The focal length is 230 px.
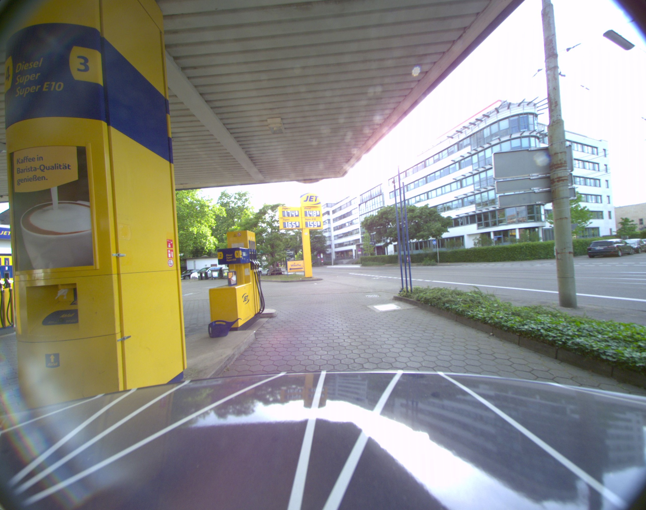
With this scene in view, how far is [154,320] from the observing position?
93.8 inches

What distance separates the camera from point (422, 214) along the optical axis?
1182 inches

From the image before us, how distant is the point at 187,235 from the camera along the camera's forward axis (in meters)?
33.8

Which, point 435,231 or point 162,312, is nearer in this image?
point 162,312

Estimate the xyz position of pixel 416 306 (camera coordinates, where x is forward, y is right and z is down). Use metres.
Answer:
(7.02, 2.85, 1.50)

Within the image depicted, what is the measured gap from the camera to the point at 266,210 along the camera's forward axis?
84.4 ft

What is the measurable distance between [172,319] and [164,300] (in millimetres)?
256

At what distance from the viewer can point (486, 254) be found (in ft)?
87.2

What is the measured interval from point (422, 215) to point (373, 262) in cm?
1343

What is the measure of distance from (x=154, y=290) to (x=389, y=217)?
107 feet

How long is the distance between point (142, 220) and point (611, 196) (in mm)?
74767

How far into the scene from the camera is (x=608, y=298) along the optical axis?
743cm

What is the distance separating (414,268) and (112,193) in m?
27.9

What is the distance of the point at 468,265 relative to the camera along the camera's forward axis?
2521 cm

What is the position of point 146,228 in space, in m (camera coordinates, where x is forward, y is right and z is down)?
(2.38, -1.87, -0.30)

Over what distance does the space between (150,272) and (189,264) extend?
38.3m

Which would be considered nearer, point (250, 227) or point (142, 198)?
point (142, 198)

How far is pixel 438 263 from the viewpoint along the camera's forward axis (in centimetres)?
2918

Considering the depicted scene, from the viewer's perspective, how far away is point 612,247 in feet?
67.1

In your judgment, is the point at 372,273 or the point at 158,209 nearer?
the point at 158,209

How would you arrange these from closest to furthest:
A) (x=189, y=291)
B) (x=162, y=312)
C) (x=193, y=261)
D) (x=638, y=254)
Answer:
1. (x=162, y=312)
2. (x=189, y=291)
3. (x=638, y=254)
4. (x=193, y=261)

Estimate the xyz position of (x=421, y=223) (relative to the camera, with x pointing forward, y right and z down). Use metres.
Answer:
(30.74, 13.12, -4.55)

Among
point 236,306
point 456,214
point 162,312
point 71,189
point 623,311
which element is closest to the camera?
point 71,189
